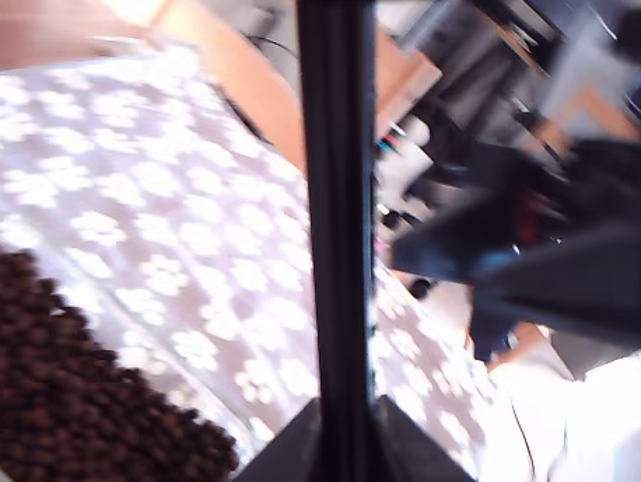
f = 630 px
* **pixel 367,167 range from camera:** 3.4 in.
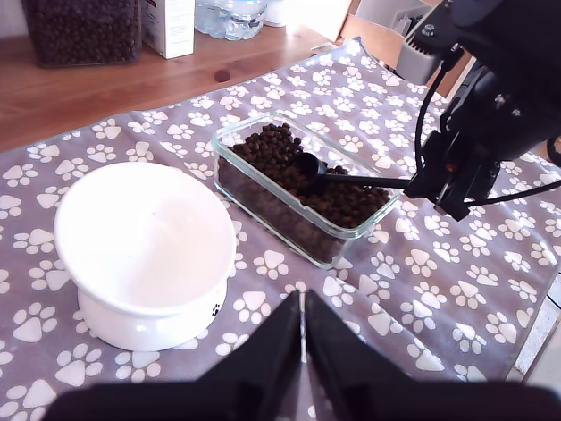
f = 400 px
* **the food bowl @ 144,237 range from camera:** 13.3 in.
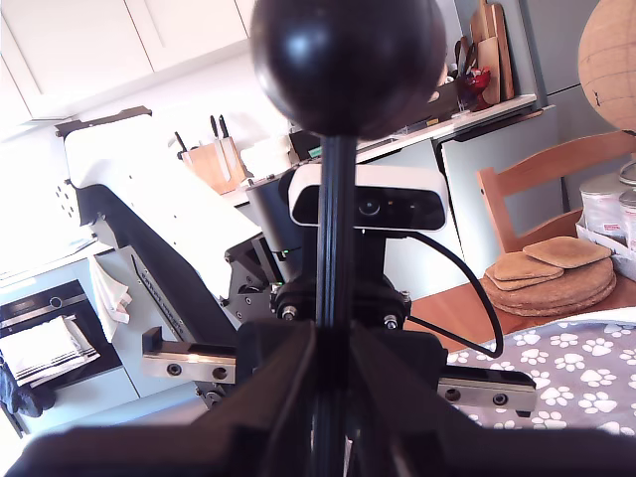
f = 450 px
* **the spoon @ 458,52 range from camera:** 87.8 in.
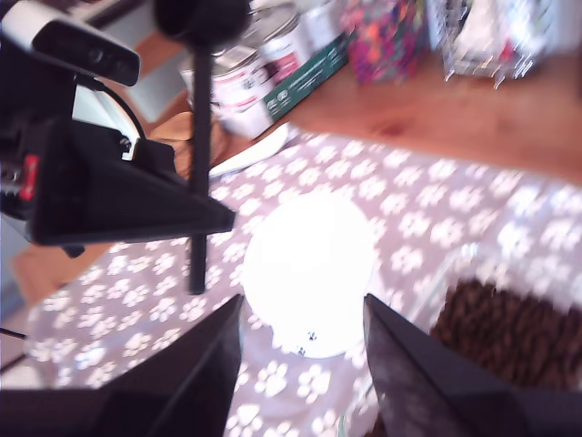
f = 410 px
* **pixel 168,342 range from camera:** 18.1 in.
